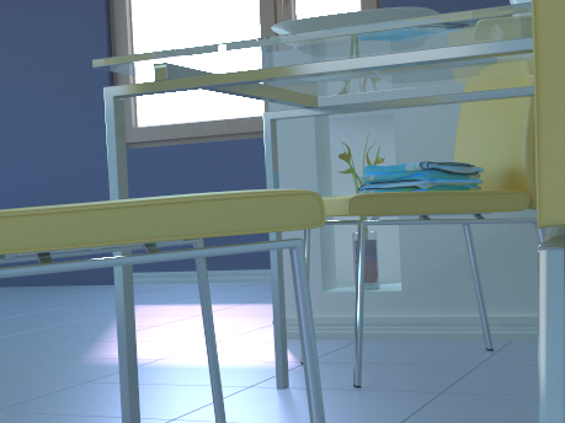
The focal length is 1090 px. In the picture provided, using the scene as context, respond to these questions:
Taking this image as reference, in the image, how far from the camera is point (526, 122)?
7.53ft

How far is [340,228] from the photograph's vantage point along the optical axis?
3339 mm

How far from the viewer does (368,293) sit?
2.94m

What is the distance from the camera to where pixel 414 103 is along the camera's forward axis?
6.82 ft

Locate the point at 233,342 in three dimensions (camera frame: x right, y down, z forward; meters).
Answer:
(-0.14, 0.36, 2.99)

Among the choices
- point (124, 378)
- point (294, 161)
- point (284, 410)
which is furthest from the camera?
point (294, 161)

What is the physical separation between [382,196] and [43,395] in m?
0.80

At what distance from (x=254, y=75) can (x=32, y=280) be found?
4623mm

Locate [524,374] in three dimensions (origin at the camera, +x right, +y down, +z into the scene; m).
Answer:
(0.49, 0.33, 2.28)

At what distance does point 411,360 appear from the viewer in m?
2.52

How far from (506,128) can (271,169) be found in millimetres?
546

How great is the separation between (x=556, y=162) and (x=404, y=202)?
1128 mm

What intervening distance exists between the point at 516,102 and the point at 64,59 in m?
3.85

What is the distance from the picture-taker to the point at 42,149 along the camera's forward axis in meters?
5.86

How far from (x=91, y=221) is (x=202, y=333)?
86.0 inches

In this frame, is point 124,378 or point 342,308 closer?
point 124,378

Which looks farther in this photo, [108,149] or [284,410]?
[284,410]

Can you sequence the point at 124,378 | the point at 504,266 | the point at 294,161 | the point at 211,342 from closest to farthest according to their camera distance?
the point at 211,342 → the point at 124,378 → the point at 504,266 → the point at 294,161

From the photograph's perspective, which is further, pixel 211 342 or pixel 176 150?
pixel 176 150

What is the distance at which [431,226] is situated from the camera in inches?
113

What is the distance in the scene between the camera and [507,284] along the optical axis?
2814 mm

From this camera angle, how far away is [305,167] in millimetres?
2995

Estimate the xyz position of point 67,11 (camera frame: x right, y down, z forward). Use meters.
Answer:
(-1.15, -1.07, 5.78)
